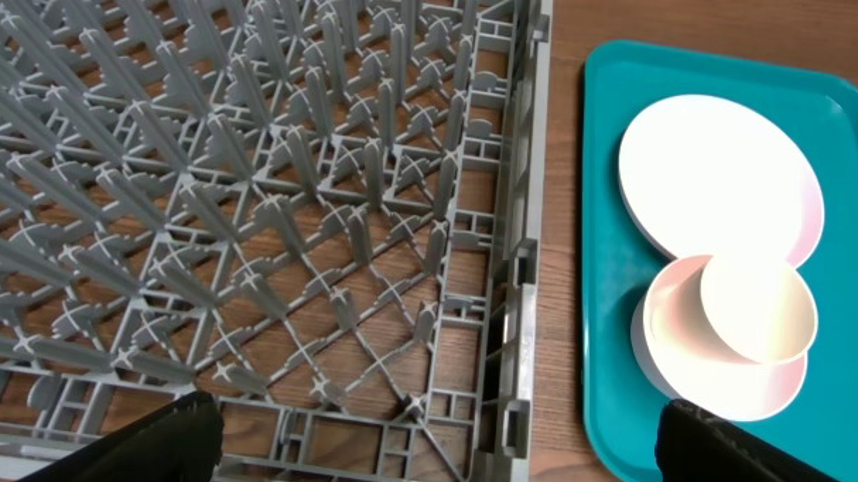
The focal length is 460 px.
1. You're looking through the wrist camera. How would you move to aim straight at the teal tray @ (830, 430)?
[A] right: 0.30 metres / down: 0.21 metres
[B] right: 0.30 metres / up: 0.21 metres
[C] left: 0.30 metres / down: 0.21 metres
[D] left: 0.30 metres / up: 0.21 metres
[A] right: 0.30 metres / down: 0.21 metres
2. How much approach distance remains between the fingertips and the teal tray?
[A] 0.36 metres
[B] 0.69 metres
[C] 0.19 metres
[C] 0.19 metres
